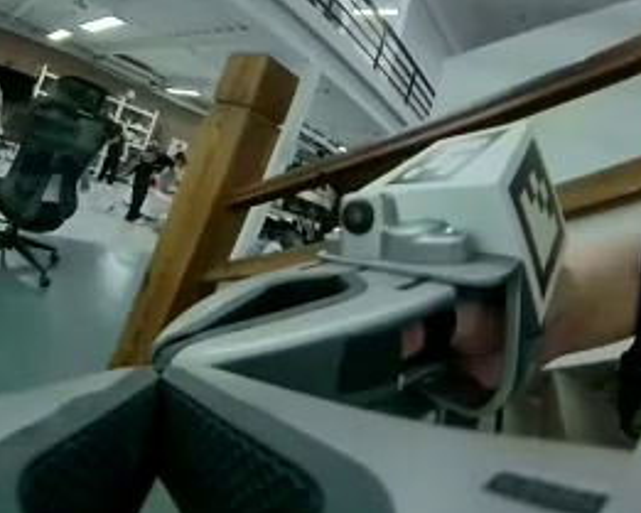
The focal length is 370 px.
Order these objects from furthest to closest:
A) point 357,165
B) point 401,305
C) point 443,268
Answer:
point 357,165, point 443,268, point 401,305

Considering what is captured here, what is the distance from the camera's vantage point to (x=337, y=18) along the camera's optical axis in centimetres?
401.4

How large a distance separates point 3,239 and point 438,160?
7.317 ft

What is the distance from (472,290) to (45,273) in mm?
2137

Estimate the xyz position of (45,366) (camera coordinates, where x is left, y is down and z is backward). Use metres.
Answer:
(1.016, 0.492, -1.177)

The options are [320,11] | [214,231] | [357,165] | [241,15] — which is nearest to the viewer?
[357,165]

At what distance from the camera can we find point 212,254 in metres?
0.99

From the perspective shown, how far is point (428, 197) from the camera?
0.18 meters

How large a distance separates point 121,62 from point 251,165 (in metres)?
5.09

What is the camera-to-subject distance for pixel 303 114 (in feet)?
13.12

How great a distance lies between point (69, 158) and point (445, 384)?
1.94m

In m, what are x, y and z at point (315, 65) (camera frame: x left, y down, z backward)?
(-0.062, -2.004, -3.769)

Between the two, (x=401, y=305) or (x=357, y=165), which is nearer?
(x=401, y=305)

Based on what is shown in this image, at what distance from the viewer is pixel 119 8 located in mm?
3403

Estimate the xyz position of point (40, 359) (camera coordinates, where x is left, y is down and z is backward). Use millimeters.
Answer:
(1055, 472, -1190)

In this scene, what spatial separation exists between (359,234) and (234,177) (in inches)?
31.70

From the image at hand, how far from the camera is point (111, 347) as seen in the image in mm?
1566

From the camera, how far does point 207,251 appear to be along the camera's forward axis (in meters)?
0.97

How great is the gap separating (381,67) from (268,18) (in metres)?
2.36

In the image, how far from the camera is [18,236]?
5.416 ft

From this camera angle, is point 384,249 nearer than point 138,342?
Yes

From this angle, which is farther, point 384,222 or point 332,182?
point 332,182

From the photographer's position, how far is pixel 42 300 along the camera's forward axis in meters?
1.54
